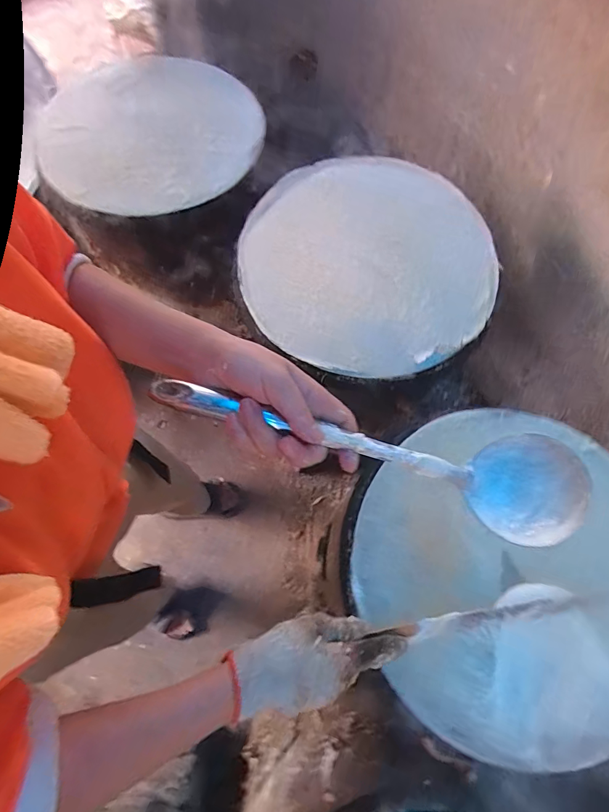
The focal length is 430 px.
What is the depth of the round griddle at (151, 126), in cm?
71.9
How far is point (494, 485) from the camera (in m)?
0.307
